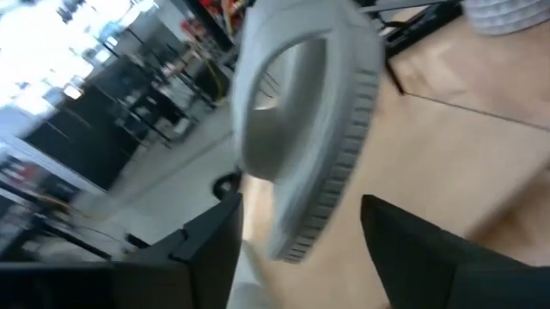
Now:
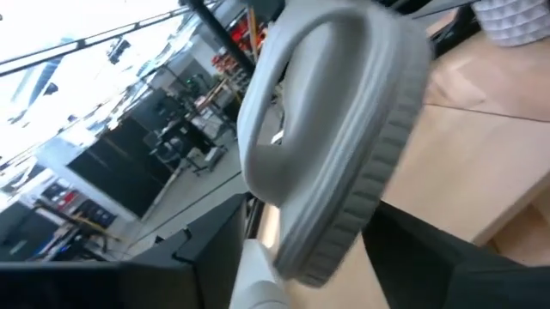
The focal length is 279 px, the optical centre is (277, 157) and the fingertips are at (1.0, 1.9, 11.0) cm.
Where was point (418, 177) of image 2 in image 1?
[398, 171]
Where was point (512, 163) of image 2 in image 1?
[491, 164]
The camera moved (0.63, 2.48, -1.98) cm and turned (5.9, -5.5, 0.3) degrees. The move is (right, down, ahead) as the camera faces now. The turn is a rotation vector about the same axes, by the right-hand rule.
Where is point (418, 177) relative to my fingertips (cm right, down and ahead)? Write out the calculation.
In image 1: (398, 171)
Lens distortion: small
Without the rotation = (398, 171) rotated by (-5.9, 5.5, -0.3) degrees = (433, 201)
Disparity in y = 201 − 177 = 24 px
Pixels from centre = 201 − 157 = 44 px
Depth = (focal length × move down − pixels from centre × move ahead) / disparity = (279 × 2.48 − 44 × (-1.98)) / 24 = (691.92 − (-87.12)) / 24 = 779.04 / 24 = 32.5 cm
Right of the camera = (x − centre x) × depth / focal length = (418 − 277) × 32.5 / 279 = 16.4 cm
Down from the camera = (y − centre y) × depth / focal length = (177 − 157) × 32.5 / 279 = 2.3 cm
Offset = (right, down, depth) − fingertips = (16.4, 2.3, 32.5) − (1.0, 1.9, 11.0) = (15.4, 0.4, 21.5) cm
Between the fingers? no
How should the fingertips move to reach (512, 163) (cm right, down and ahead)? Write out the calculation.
In image 1: (491, 164)
Lens distortion: small
Without the rotation = (491, 164) rotated by (-5.9, 5.5, -0.3) degrees = (539, 193)
Disparity in y = 193 − 163 = 30 px
Pixels from centre = 193 − 157 = 36 px
Depth = (focal length × move down − pixels from centre × move ahead) / disparity = (279 × 2.48 − 36 × (-1.98)) / 30 = (691.92 − (-71.28)) / 30 = 763.2 / 30 = 25.4 cm
Right of the camera ≈ 21.7 cm
Down from the camera ≈ 0.6 cm
Offset = (right, down, depth) − fingertips = (21.7, 0.6, 25.4) − (1.0, 1.9, 11.0) = (20.7, -1.3, 14.4) cm
Between the fingers? no
